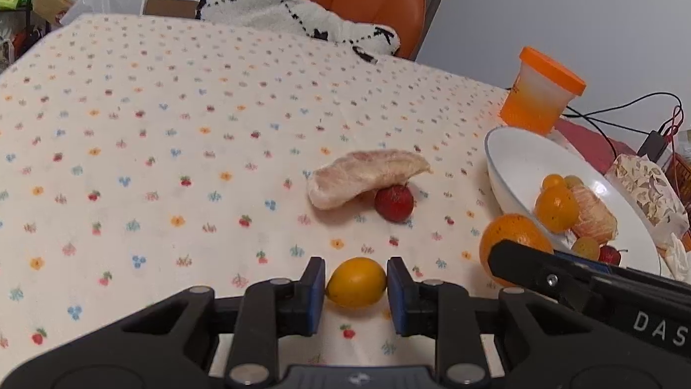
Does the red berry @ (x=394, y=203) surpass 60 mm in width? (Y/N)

N

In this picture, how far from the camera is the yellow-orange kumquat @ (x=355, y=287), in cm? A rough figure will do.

15

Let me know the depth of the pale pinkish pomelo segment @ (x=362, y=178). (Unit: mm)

218

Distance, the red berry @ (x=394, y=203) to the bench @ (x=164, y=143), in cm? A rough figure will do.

15

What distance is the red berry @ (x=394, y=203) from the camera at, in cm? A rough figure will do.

22

